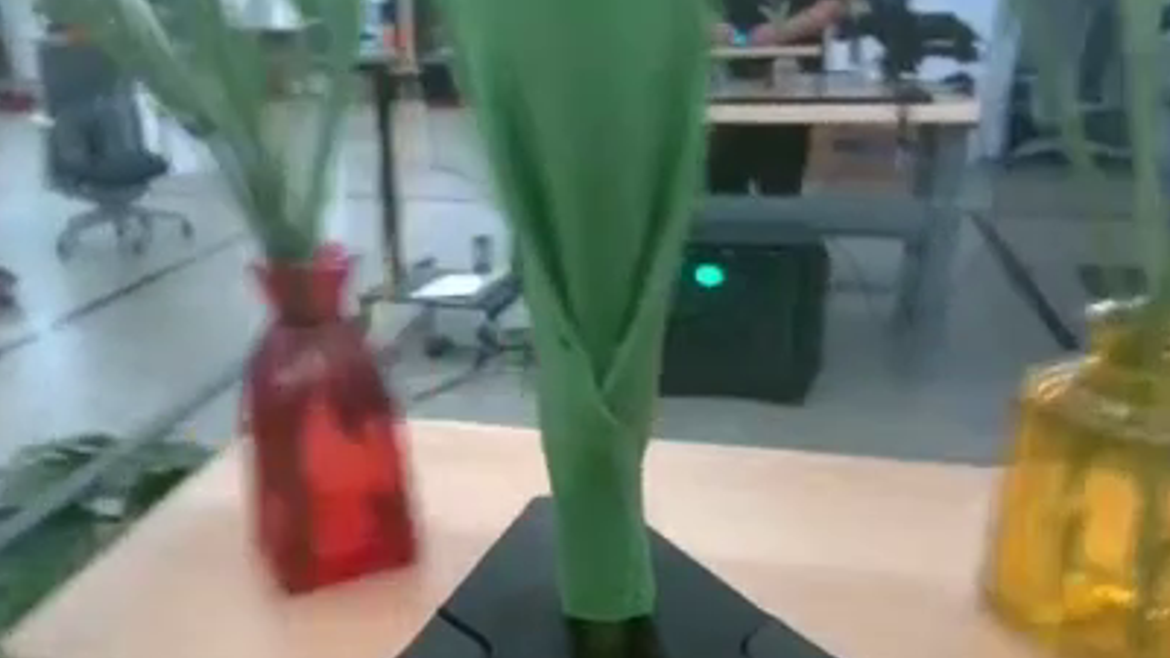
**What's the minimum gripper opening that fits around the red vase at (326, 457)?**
roughly 49 millimeters

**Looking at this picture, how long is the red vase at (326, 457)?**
roughly 108 millimeters

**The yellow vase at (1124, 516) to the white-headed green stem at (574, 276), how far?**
roughly 245 millimeters

